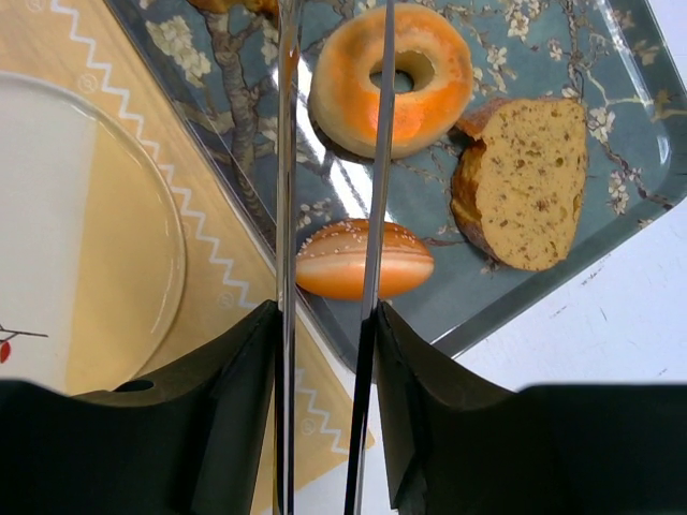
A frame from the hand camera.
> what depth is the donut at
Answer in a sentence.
From the viewpoint of this photo, the donut is 24.1 centimetres away.
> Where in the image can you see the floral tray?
column 600, row 86
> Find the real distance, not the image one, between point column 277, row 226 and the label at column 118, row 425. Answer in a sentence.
The camera can't see the label from here.
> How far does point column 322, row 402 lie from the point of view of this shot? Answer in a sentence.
The distance between the lens and point column 322, row 402 is 28.7 centimetres.
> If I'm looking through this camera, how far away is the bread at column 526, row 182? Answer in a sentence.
From where the picture was taken, the bread at column 526, row 182 is about 27.1 centimetres away.
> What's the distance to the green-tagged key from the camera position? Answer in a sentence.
I can't tell, because I don't see any green-tagged key.
